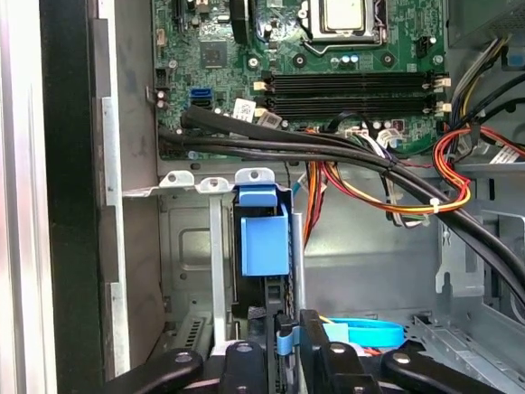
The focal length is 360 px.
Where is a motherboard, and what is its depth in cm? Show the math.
Position in the image: (287, 45)
Endpoints: (154, 56), (444, 56)
Size in the image = 444 - 154 = 290 px
Actual size: about 24.6 cm
Depth = focal length * actual size / size in the image = 360 * 24.6 / 290 = 30.5 cm
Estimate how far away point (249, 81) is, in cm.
29.9
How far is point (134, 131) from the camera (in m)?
0.240
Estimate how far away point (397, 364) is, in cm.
9.8
